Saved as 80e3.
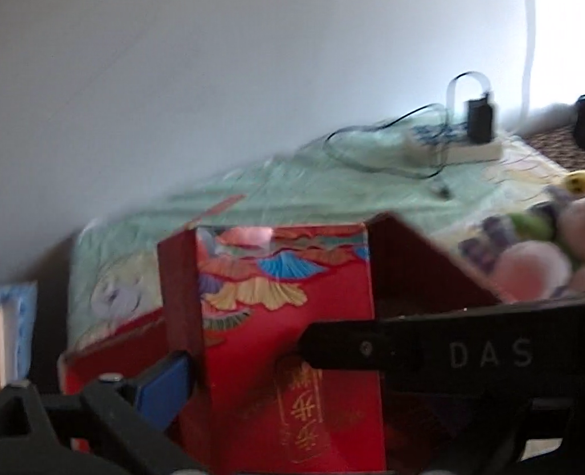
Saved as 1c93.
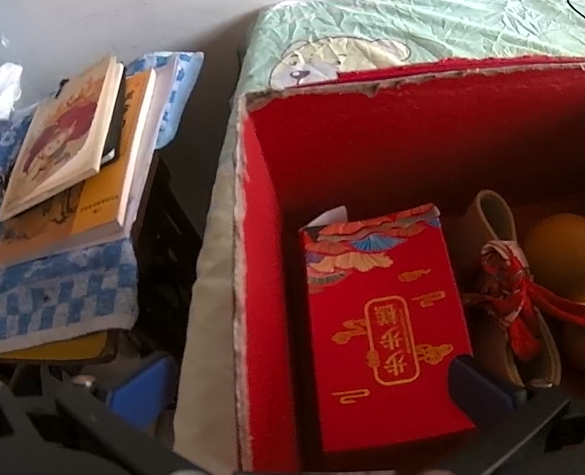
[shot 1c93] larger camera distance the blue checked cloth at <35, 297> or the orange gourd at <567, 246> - the blue checked cloth
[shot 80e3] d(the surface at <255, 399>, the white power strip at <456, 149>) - 59.8cm
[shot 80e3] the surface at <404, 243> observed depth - 35.0cm
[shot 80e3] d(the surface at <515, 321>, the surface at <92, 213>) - 68.5cm
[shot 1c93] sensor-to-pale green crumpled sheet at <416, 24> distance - 46.3cm
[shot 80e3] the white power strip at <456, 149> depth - 63.1cm
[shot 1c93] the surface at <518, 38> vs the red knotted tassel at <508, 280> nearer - the red knotted tassel at <508, 280>
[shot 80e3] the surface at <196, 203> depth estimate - 65.5cm
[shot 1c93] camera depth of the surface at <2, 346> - 33.0cm
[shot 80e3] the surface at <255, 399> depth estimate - 13.7cm
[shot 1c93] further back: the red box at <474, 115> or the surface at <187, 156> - the surface at <187, 156>
